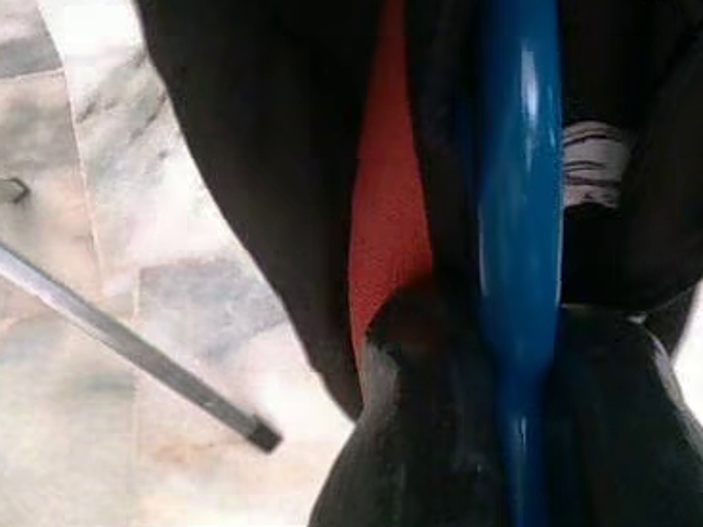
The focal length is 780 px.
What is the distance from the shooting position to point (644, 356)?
72mm

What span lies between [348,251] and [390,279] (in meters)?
0.011

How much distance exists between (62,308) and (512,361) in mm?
693

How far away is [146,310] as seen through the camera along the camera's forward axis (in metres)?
0.914

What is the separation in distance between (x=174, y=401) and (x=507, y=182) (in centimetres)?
83.7

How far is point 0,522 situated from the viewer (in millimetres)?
871

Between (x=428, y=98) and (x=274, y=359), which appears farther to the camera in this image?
(x=274, y=359)

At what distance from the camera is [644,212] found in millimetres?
104

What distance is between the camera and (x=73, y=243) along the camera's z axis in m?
0.962

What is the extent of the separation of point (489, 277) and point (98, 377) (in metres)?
0.881

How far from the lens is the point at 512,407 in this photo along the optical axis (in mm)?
76

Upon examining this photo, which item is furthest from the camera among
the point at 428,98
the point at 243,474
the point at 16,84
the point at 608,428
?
the point at 16,84

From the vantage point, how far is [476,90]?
7.9 cm

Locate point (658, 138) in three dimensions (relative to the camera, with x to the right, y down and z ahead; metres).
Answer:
(0.040, -0.016, 0.098)

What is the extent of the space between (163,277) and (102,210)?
0.123 meters

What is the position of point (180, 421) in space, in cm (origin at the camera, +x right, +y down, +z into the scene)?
(-18.1, 17.0, 86.3)

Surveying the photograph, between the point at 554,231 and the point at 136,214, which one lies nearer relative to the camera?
the point at 554,231

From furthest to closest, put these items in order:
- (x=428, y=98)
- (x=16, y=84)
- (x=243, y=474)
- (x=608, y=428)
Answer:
1. (x=16, y=84)
2. (x=243, y=474)
3. (x=428, y=98)
4. (x=608, y=428)

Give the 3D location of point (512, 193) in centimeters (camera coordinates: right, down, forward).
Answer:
(1.6, -0.7, 7.4)

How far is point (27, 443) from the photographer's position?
0.891 metres

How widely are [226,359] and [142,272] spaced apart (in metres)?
0.152

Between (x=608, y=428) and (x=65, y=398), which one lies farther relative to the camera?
(x=65, y=398)

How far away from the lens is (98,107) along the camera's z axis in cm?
102.1
